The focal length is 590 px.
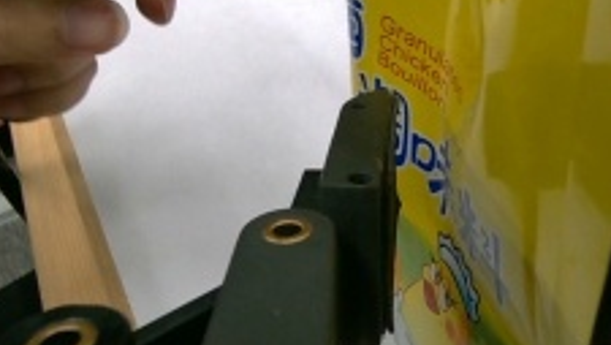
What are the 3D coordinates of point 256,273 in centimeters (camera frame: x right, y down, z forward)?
(-0.5, 1.1, 6.7)

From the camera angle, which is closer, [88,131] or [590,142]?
[590,142]

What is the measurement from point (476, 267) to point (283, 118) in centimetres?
24.0

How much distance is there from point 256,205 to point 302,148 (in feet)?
0.13

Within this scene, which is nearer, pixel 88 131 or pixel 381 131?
pixel 381 131

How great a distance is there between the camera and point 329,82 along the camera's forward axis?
0.34 metres

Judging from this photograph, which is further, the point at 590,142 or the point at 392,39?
the point at 392,39

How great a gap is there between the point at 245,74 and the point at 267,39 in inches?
1.52

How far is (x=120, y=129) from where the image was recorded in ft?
1.12

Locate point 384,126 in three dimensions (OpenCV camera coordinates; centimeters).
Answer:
(1.2, -0.7, 9.2)

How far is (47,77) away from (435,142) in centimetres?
16.4

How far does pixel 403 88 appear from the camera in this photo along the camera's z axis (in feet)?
0.35

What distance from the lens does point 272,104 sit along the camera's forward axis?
33.1 cm

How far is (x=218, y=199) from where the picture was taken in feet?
0.94

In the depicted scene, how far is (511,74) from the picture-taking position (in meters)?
0.06

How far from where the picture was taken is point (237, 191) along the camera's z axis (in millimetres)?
287

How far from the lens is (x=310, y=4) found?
407mm
